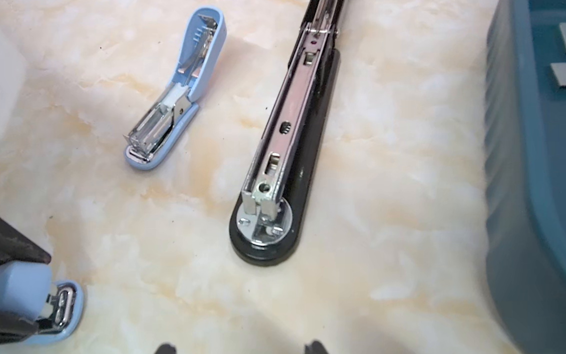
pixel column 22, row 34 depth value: 30 cm.
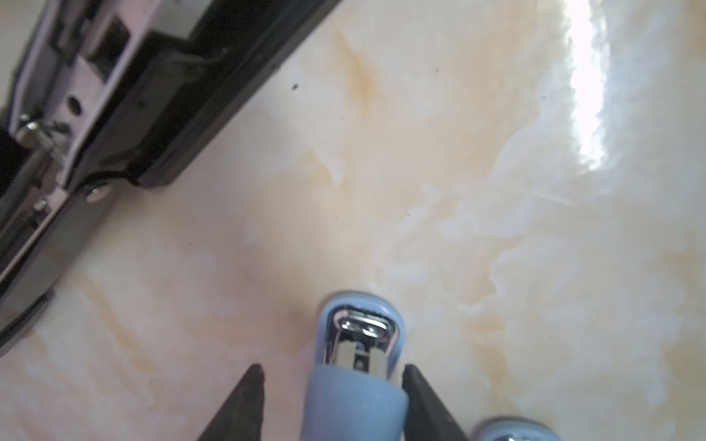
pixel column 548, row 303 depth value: 9 cm.
